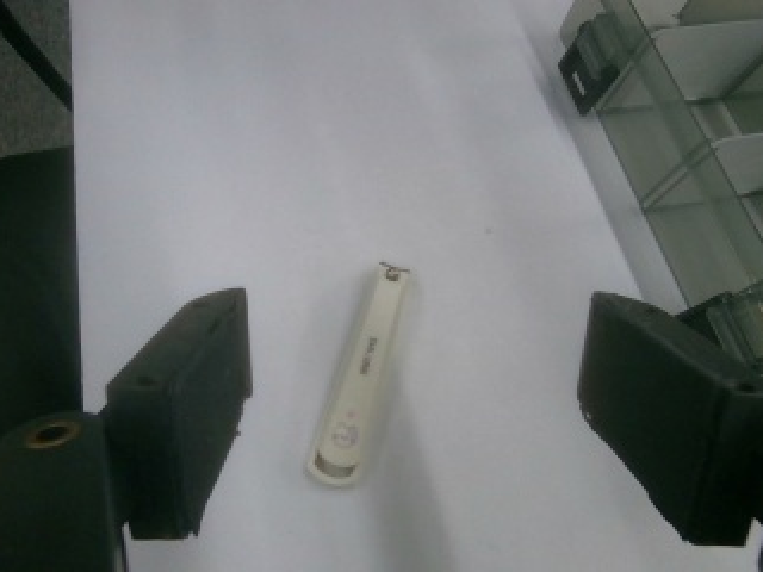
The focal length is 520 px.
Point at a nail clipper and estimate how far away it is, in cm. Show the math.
Pixel: (363, 377)
Opposite edges: (329, 482), (402, 270)
Span in the image = sqrt((402 - 329)^2 + (482 - 270)^2) = 224 px
Real span: about 6.9 cm
Depth = focal length * real span / span in the image = 520 * 6.9 / 224 = 16.0 cm
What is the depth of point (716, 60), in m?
0.202
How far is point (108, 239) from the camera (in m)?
0.178
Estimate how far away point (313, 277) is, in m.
0.181
